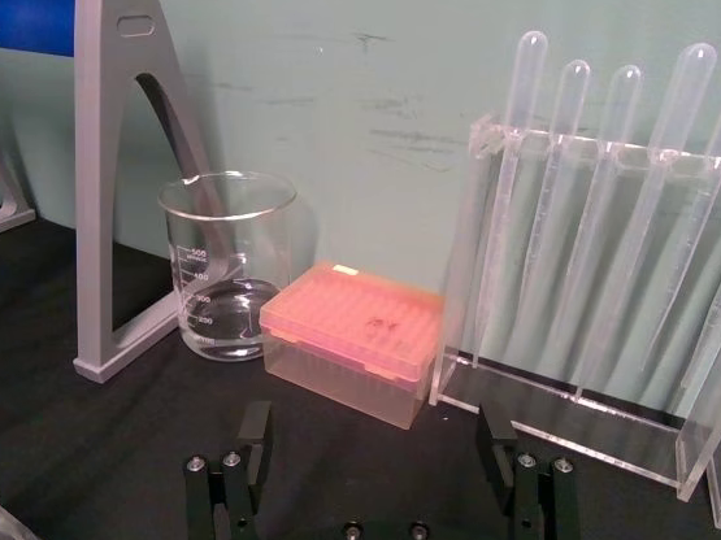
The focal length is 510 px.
### Distance of point (177, 149) from the lens? Give it in centimetres. Roughly is fine.
38 cm

### Can you estimate how far point (538, 317) is from point (285, 273)? Give it in centimetres. Roughly is fine.
18 cm

### Measure how far point (487, 186) and point (177, 149) are from each other. Give it in centimetres. Roughly is fine.
23 cm

### Guess how far point (285, 273) is from the lens. Give it in centimetres. Roughly is fine.
37 cm

### Give the depth of point (538, 317) relative to the camera. Give it in centimetres. Roughly is fine.
36 cm

### Does the camera see point (85, 166) from a shorter distance than point (390, 173)? Yes or no?
Yes

### Length of the straight line joining point (230, 332) and point (85, 166)? Give it in centimetres. Roughly is fine.
14 cm

### How far into the scene is point (487, 186), counting from the camera? Give it in centimetres. Roughly is fine.
33 cm

